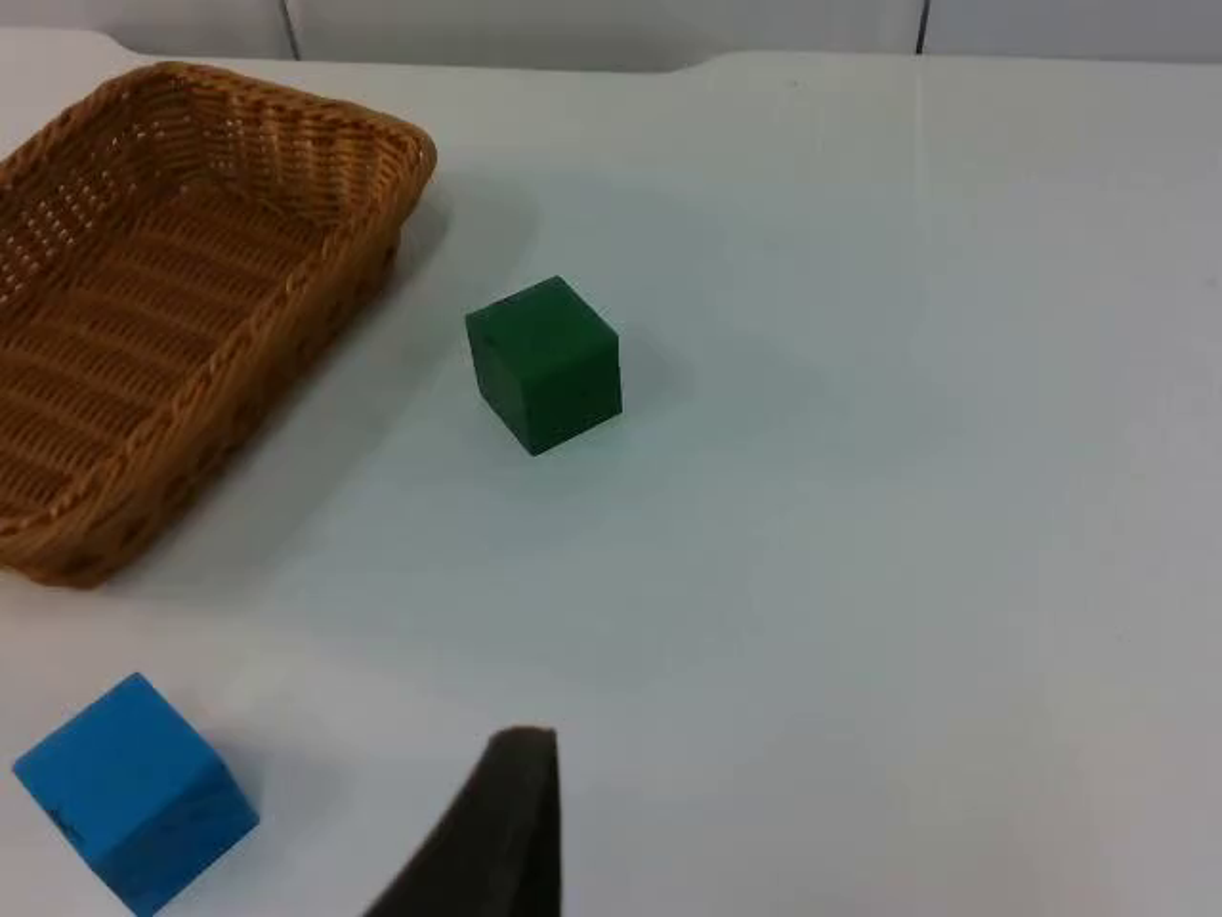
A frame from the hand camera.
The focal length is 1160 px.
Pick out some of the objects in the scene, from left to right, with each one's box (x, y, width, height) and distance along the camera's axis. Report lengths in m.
- brown wicker basket: [0, 63, 435, 523]; 0.605 m
- blue cube: [13, 674, 245, 243]; 0.371 m
- green cube: [466, 277, 156, 178]; 0.486 m

